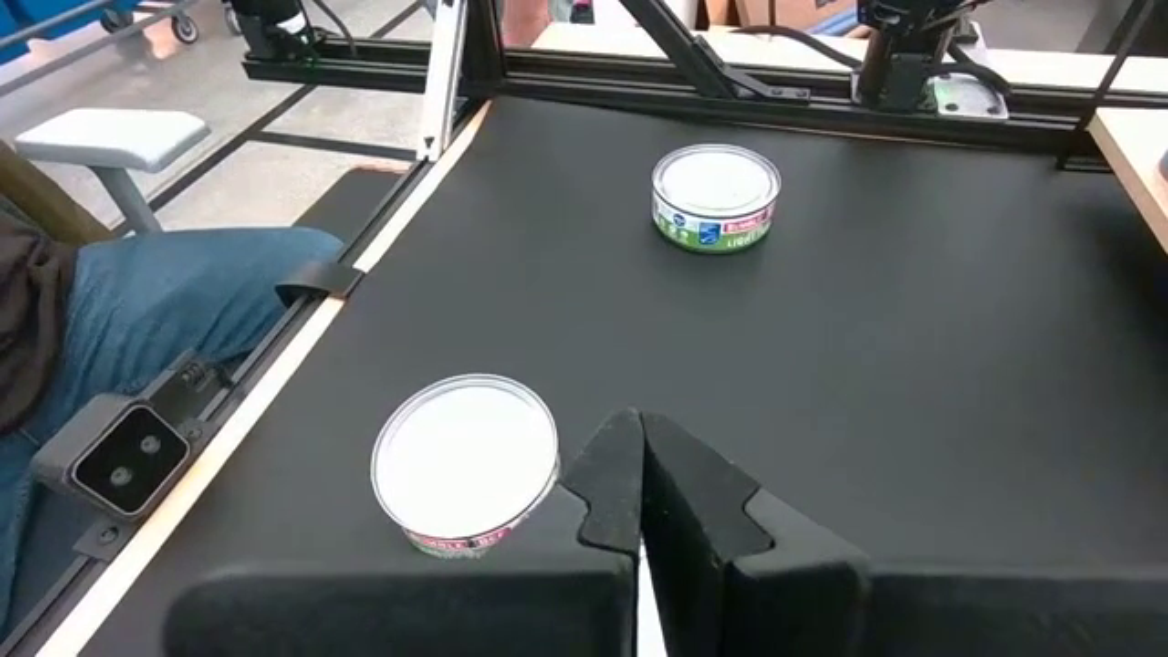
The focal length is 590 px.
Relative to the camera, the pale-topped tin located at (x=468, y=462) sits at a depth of 11 in.
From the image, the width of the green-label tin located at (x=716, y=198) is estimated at 3 in.
